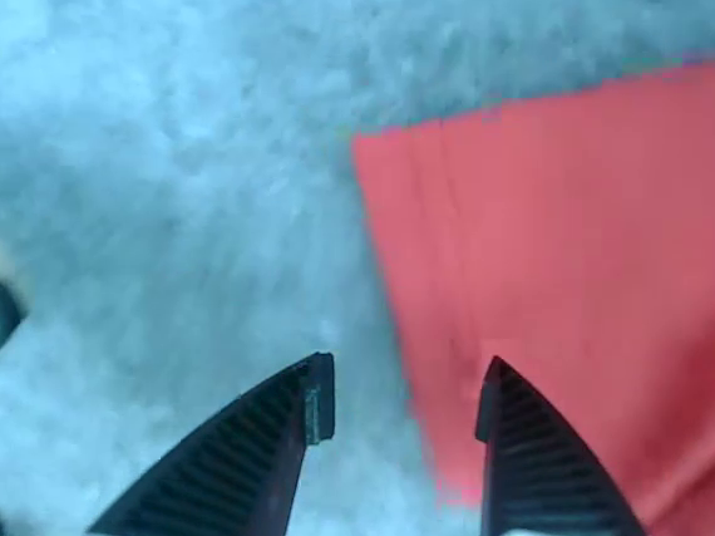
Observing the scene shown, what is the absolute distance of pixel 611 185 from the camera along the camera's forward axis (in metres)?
0.108

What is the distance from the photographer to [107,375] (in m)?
0.153

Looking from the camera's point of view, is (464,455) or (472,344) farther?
(464,455)

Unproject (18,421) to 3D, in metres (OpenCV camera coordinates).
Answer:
(-0.100, 0.045, 0.169)

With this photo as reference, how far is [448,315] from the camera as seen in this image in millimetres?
128

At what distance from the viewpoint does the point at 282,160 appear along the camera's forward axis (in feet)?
0.372

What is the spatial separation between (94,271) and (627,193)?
0.117 meters

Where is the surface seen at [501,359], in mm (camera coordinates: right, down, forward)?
(33, 21, 129)

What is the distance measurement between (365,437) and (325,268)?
56mm

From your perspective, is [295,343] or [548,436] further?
[295,343]

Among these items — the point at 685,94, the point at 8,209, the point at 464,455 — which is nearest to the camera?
the point at 685,94

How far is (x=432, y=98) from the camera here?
10.3cm

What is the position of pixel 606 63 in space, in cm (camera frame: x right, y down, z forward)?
(4.3, -3.5, 9.7)

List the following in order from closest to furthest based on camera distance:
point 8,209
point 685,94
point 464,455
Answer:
1. point 685,94
2. point 8,209
3. point 464,455

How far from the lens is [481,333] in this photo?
0.130 meters

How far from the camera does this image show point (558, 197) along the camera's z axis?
0.110 m

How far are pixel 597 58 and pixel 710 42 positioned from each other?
1.8cm

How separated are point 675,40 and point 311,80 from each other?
6.2 cm

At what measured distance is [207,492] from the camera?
87 mm

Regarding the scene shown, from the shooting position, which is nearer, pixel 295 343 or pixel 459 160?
pixel 459 160

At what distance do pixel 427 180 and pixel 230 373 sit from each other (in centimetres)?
7.4

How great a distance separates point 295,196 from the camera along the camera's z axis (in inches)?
4.62
